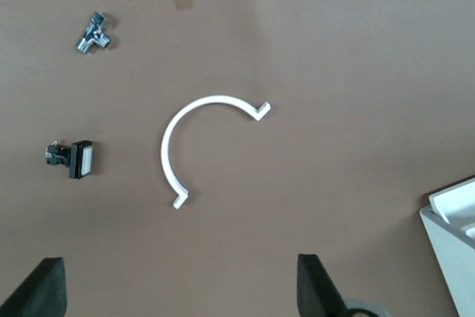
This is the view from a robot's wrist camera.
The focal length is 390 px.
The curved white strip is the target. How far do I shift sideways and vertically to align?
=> 2.0 centimeters to the right, 4.9 centimeters up
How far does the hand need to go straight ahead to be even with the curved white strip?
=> 40.0 centimeters
